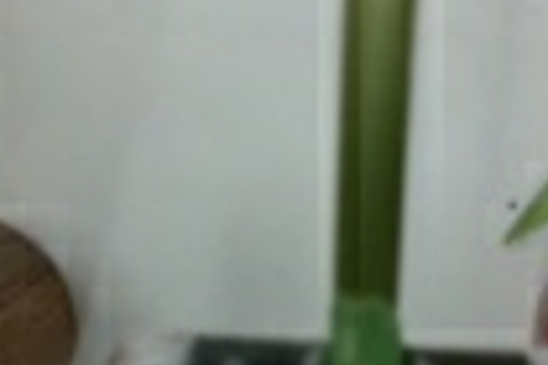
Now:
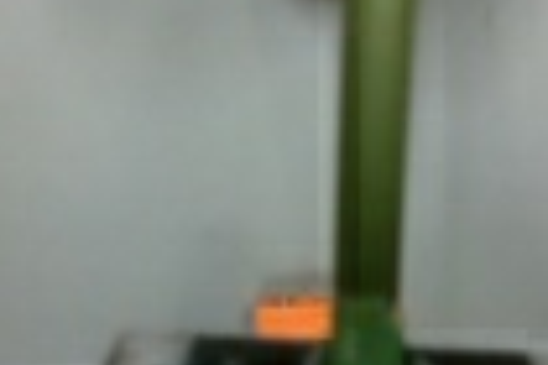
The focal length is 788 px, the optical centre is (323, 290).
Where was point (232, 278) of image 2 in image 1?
out of view
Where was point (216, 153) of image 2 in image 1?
out of view
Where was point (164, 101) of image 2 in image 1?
out of view
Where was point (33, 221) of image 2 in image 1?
out of view
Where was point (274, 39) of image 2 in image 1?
out of view
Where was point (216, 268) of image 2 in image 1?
out of view
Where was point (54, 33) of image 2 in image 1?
out of view
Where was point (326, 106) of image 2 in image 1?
out of view
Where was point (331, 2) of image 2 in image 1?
out of view
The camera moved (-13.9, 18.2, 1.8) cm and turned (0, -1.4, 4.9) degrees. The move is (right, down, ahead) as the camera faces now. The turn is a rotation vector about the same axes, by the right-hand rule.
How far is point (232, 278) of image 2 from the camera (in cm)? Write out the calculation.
In image 1: out of view, so can't triangulate
Depth ≈ 32.1 cm
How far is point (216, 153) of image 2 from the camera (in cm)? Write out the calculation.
In image 1: out of view, so can't triangulate
Depth ≈ 31.1 cm
